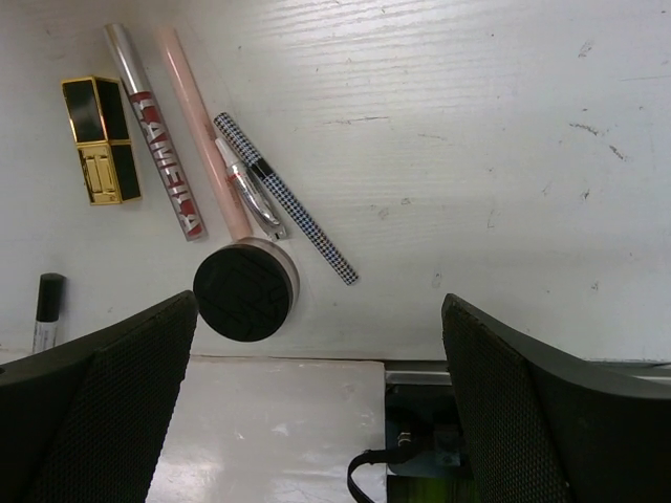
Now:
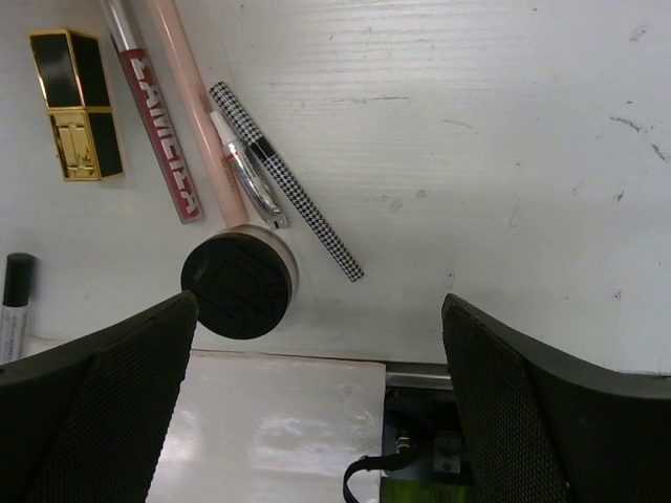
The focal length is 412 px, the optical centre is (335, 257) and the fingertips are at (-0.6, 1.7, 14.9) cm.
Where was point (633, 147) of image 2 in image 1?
[593, 149]
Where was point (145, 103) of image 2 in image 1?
[146, 138]
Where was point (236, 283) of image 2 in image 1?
[242, 289]
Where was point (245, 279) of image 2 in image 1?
[250, 285]
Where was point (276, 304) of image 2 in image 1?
[278, 307]
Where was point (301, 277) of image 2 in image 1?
[301, 283]
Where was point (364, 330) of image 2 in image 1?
[362, 331]
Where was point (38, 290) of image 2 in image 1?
[67, 307]
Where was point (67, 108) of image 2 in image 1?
[93, 142]
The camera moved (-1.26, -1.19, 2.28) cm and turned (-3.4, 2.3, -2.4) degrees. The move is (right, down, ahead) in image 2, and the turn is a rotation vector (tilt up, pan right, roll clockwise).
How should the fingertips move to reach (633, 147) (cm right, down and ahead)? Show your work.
In image 1: (593, 149)
Lens distortion: small
Corrected for the turn = (593, 149) rotated by (3.4, -2.3, 2.4) degrees = (579, 136)
Parallax in x = 579 - 633 = -54 px
Pixels from centre = 579 - 335 = 244 px
Depth = (focal length × move right - pixels from centre × move ahead) / parallax = (412 × (-1.26) - 244 × 2.28) / (-54) = (-519.12 - 556.32) / (-54) = -1075.44 / (-54) = 19.9 cm
Right of the camera ≈ 14.6 cm
Down from the camera ≈ -5.5 cm
Offset = (right, down, depth) - fingertips = (14.6, -5.5, 19.9) - (-0.6, 1.7, 14.9) = (15.2, -7.2, 5.0) cm
Between the fingers? no
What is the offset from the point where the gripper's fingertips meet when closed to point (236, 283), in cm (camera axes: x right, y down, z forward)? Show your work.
In image 1: (242, 289)
Lens distortion: small
Corrected for the turn = (242, 289) rotated by (3.4, -2.3, 2.4) degrees = (224, 260)
Parallax in y = 260 - 283 = -23 px
Pixels from centre = 260 - 257 = 3 px
Depth = (focal length × move down - pixels from centre × move ahead) / parallax = (412 × (-1.19) - 3 × 2.28) / (-23) = (-490.28 - 6.84) / (-23) = -497.12 / (-23) = 21.6 cm
Right of the camera = (x - centre x) × depth / focal length = (236 - 335) × 21.6 / 412 = -5.2 cm
Down from the camera = (y - centre y) × depth / focal length = (283 - 257) × 21.6 / 412 = 1.4 cm
Offset = (right, down, depth) - fingertips = (-5.2, 1.4, 21.6) - (-0.6, 1.7, 14.9) = (-4.6, -0.3, 6.7) cm
Between the fingers? no
